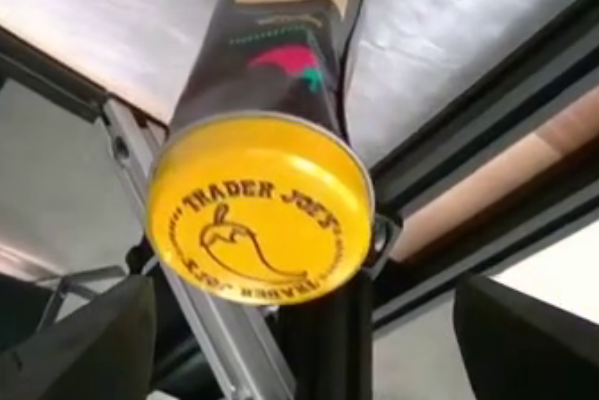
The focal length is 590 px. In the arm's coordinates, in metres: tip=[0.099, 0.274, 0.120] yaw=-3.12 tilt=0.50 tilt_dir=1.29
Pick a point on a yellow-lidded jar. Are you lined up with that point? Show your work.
Yellow-lidded jar: pixel (259, 144)
Spot straight below the gripper: (322, 222)
Offset right in the picture ≈ -0.014 m
Offset up in the picture ≈ 0.016 m
Picture right, in the arm's axes = (cos(yaw), sin(yaw)) = (cos(-3.12), sin(-3.12)) = (-1.000, -0.022)
Picture up, in the arm's axes = (-sin(yaw), cos(yaw)) = (0.022, -1.000)
Move = offset right × picture right + offset up × picture up = -0.014 × (-1.000, -0.022) + 0.016 × (0.022, -1.000) = (0.014, -0.016) m
Goal = tip + move = (0.099, 0.274) + (0.014, -0.016) = (0.113, 0.258) m
Distance to move = √(0.014² + (-0.016)²) = 0.021 m
Lined up (within 0.02 m)? 0.021 ≥ 0.02, so no
